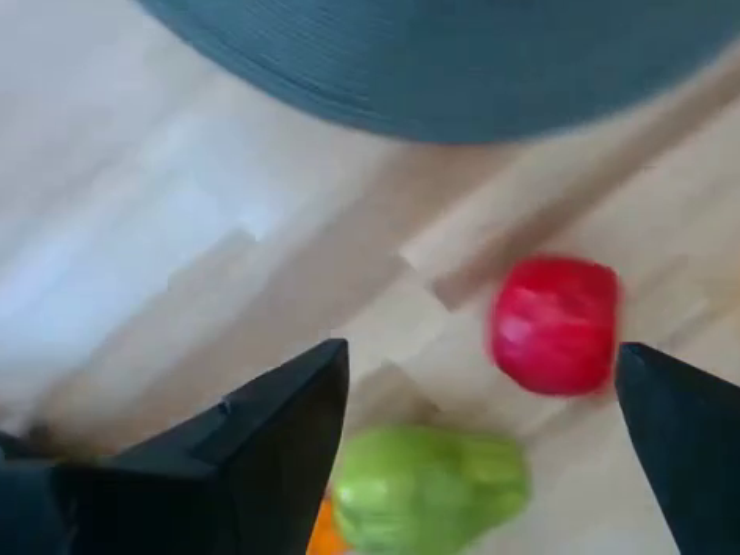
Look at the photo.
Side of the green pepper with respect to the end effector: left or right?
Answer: left
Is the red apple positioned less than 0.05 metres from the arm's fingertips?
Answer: No.
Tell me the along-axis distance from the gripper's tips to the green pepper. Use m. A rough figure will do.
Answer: 0.09
